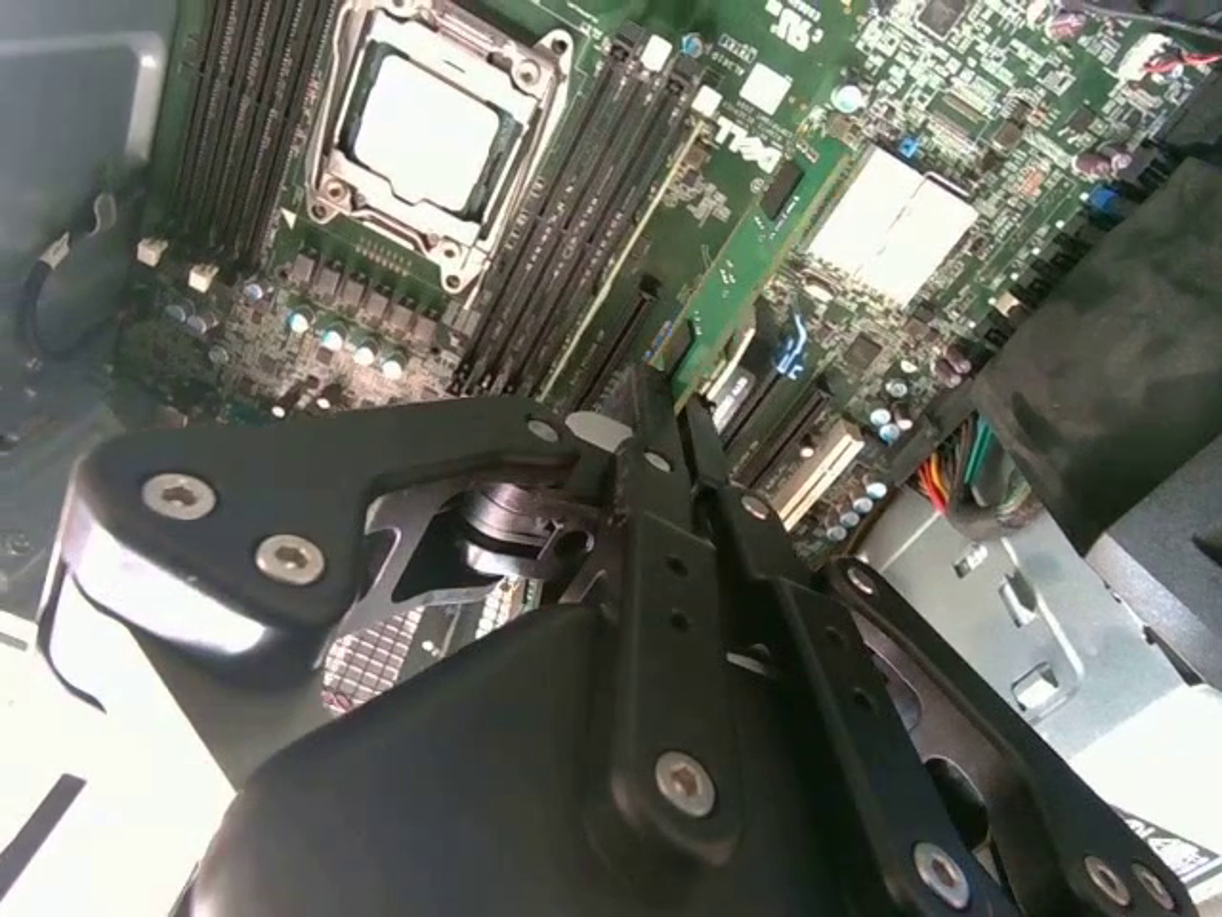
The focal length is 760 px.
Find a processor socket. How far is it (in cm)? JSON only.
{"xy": [440, 109], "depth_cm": 25.7}
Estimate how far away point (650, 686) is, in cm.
7.4
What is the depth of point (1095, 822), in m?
0.090
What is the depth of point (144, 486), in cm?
7.3
